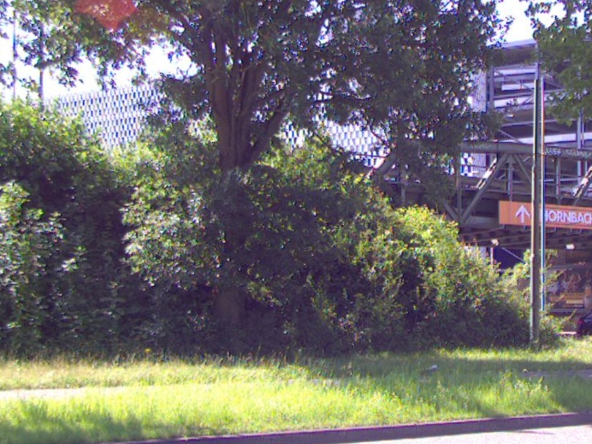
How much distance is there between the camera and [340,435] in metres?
9.95

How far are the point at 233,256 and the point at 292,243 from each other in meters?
2.14

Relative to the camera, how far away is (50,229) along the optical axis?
24211 millimetres

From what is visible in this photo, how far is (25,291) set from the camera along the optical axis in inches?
829

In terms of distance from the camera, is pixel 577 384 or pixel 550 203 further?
pixel 550 203

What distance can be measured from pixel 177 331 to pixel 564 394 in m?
12.2

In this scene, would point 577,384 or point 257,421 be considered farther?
point 577,384

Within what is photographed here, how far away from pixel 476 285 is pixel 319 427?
1664 centimetres

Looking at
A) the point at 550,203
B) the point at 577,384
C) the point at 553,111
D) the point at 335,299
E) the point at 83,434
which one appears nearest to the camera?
the point at 83,434

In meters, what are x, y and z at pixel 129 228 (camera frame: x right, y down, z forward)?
(-5.00, 0.23, 25.99)

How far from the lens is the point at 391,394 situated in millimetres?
11198

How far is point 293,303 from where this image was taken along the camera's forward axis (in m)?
25.6

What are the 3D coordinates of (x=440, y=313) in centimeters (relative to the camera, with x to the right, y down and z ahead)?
(438, 268, 2528)

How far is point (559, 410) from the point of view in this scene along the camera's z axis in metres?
11.5

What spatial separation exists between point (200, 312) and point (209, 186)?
3319 mm

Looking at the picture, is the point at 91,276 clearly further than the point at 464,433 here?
Yes

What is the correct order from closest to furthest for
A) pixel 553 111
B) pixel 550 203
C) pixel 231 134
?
1. pixel 553 111
2. pixel 231 134
3. pixel 550 203

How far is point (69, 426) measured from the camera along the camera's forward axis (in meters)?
9.32

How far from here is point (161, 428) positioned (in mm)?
9357

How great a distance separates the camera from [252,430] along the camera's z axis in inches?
377

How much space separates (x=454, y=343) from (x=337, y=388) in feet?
43.3

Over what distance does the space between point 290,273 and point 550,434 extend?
1598 centimetres

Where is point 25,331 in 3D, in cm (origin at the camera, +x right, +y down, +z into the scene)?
(-658, 259, 2089)
